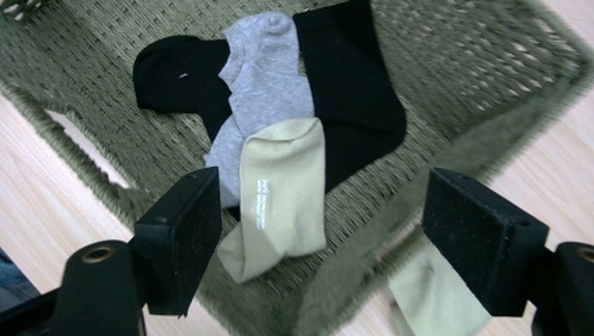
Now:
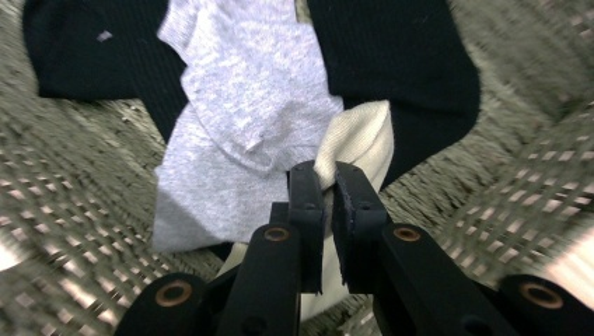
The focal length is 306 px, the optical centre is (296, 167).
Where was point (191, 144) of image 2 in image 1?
[230, 139]
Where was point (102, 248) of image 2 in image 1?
hidden
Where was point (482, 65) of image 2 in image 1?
[407, 107]
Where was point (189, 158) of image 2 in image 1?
[229, 148]
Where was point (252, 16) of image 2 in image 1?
[273, 69]
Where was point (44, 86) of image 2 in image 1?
[142, 101]
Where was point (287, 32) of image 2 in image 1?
[292, 80]
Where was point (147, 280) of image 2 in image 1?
hidden
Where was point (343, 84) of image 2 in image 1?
[323, 112]
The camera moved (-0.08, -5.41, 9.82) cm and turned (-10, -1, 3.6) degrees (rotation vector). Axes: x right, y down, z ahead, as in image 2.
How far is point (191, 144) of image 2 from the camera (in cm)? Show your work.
Match in image 1: (230, 139)
Lens distortion: small
With the camera's turn undone = (230, 139) rotated by (10, 1, -3.6) degrees = (230, 88)
Shift in y = 88 - 144 = -56 px
Pixels from centre = 88 - 167 = -79 px
Depth = (focal length * move down - pixels from centre * move ahead) / shift = (306 * (-5.41) - (-79) * 9.82) / (-56) = (-1655.46 - (-775.78)) / (-56) = -879.68 / (-56) = 15.7 cm
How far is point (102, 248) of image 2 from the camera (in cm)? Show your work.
Match in image 1: hidden, so can't triangulate
Depth: about 15.6 cm
